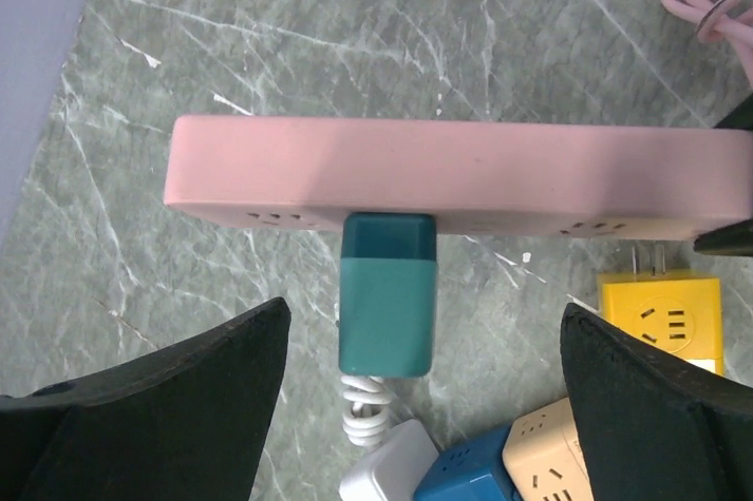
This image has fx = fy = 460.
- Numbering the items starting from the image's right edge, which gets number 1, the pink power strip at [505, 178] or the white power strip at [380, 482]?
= the pink power strip
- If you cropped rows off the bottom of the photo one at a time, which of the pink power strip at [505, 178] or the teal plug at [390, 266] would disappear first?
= the teal plug
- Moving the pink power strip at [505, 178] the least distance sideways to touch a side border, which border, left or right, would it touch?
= right
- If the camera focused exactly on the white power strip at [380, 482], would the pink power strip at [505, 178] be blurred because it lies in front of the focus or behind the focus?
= in front of the focus
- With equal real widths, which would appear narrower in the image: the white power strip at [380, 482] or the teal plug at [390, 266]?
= the white power strip
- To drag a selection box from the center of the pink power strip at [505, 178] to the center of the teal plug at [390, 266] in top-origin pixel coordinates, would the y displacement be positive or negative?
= positive
